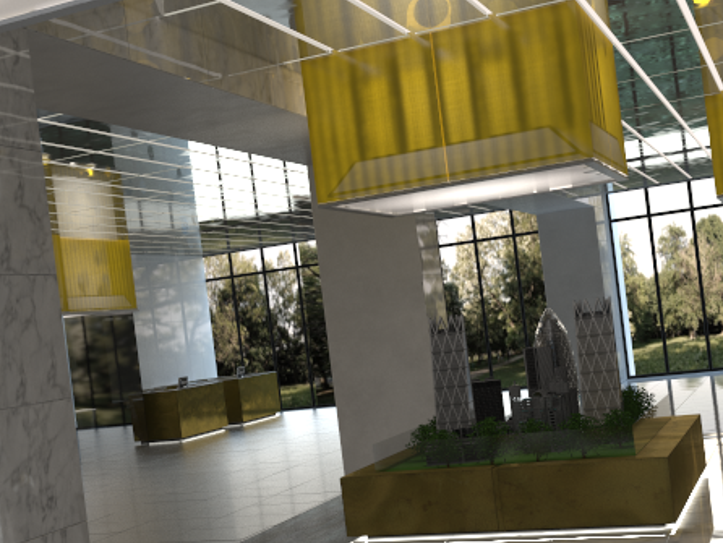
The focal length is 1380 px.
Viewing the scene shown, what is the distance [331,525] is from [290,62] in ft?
20.8

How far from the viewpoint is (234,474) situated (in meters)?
28.2

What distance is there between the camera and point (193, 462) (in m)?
31.9

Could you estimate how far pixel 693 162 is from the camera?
40693 millimetres

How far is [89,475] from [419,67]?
17093mm

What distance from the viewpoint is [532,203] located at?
39.7m

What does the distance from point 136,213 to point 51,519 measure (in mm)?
22279

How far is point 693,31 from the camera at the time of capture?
20.2m

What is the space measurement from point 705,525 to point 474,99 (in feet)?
17.7

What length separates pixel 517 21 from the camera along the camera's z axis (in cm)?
1667

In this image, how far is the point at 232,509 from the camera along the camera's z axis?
22.1 meters

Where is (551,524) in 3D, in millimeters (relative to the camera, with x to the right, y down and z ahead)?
(2084, 2912, 16858)

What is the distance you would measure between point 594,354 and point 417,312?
4262 mm

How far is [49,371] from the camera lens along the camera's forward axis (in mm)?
10639

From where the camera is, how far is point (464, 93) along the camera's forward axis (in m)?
16.8

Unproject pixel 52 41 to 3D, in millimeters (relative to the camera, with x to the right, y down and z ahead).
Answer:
(-2553, -1967, 11648)

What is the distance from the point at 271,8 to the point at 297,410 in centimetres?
3595

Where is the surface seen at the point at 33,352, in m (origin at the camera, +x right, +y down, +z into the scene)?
(-2.46, 0.60, 10.43)
